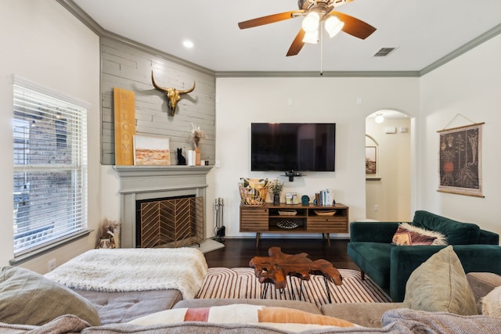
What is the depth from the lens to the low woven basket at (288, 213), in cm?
335.0
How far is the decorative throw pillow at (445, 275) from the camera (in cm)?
88.3
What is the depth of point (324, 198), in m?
3.422
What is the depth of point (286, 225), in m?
3.396
